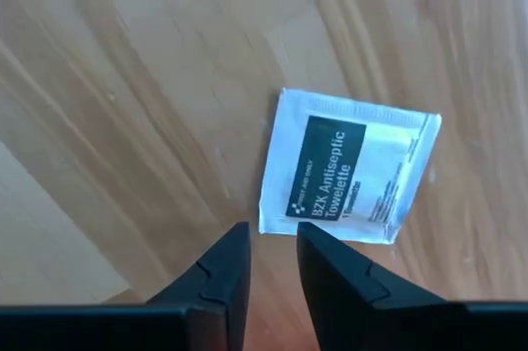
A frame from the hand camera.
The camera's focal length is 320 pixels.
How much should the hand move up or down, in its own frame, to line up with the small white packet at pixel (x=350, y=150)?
25 mm up.

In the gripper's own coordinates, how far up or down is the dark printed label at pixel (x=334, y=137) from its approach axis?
30 mm up.

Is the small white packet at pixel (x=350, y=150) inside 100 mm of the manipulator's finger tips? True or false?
True.

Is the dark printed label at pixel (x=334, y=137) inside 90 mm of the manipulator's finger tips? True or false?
True.

